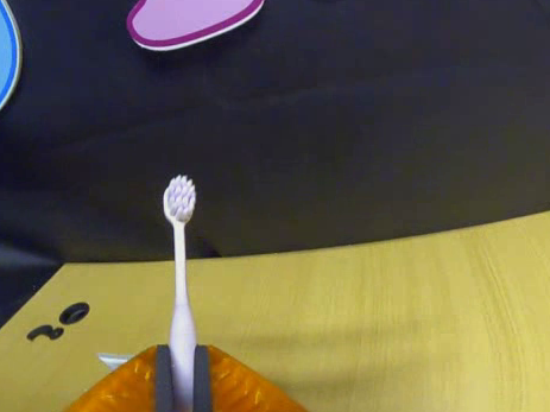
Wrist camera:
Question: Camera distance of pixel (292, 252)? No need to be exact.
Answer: 51 centimetres

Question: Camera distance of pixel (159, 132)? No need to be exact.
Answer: 37 centimetres

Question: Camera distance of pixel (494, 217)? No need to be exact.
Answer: 42 centimetres

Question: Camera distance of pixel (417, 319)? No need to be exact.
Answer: 35 centimetres

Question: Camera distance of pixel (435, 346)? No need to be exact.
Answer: 31 centimetres

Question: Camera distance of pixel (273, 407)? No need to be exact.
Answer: 10 centimetres

